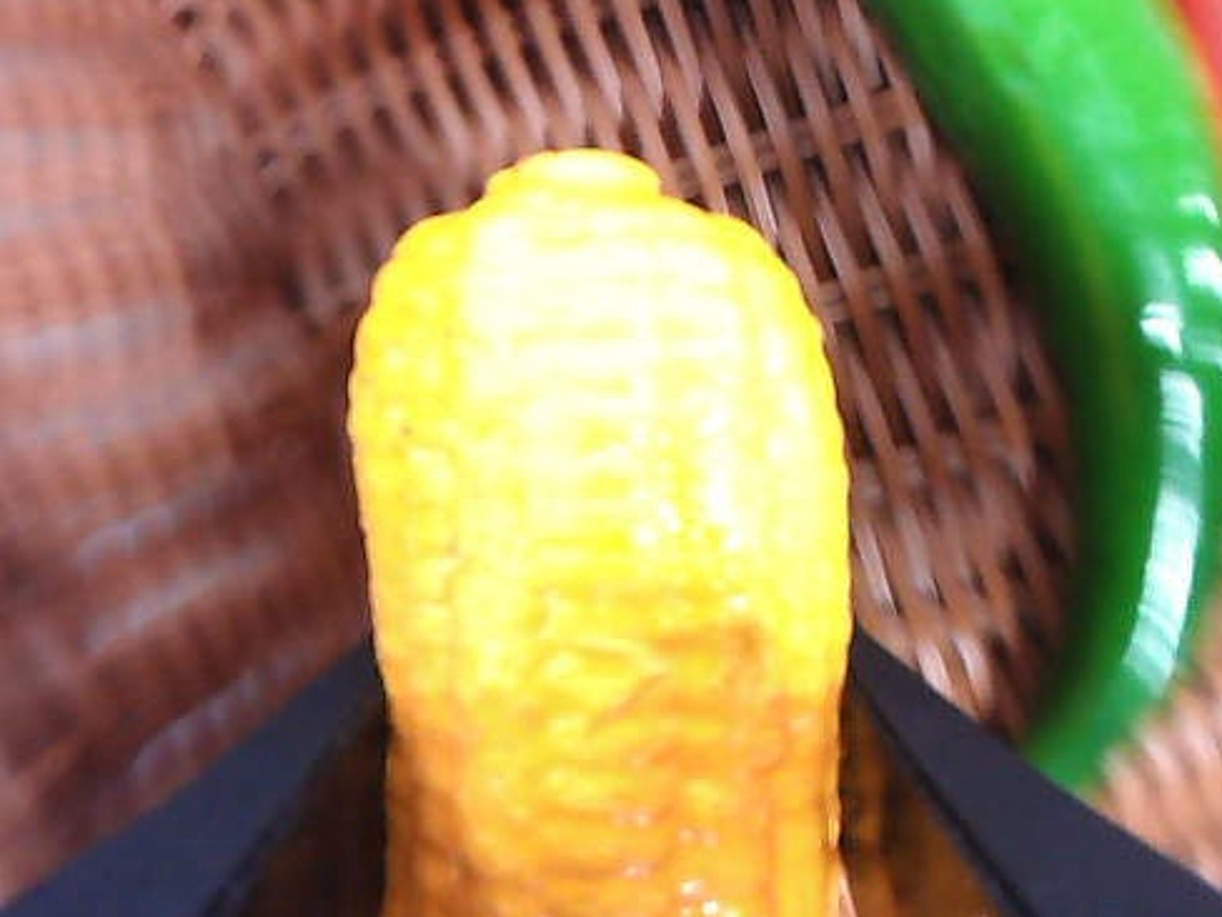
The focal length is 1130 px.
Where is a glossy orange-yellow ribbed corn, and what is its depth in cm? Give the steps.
Location: (599, 607)
Endpoints: (369, 564), (847, 564)
Size in the image = 847 - 369 = 478 px
Physical size ≈ 4.0 cm
Distance = focal length × physical size / size in the image = 1130 × 4.0 / 478 = 9.5 cm
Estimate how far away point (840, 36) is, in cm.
14.8
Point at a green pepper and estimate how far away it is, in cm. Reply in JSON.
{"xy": [1050, 204], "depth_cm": 12.6}
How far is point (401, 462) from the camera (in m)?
0.093
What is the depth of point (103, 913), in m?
0.072
